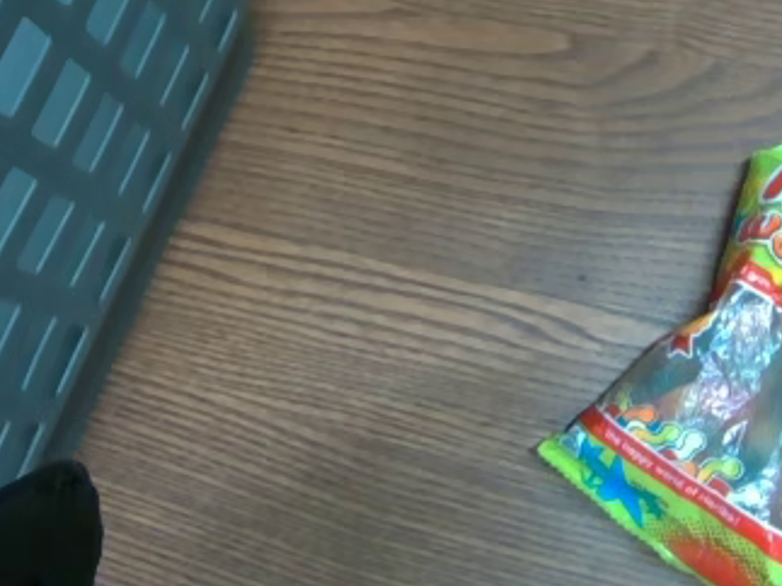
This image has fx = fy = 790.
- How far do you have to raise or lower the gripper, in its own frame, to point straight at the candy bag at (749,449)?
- 111 millimeters down
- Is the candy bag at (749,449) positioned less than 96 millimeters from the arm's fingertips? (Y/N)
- N
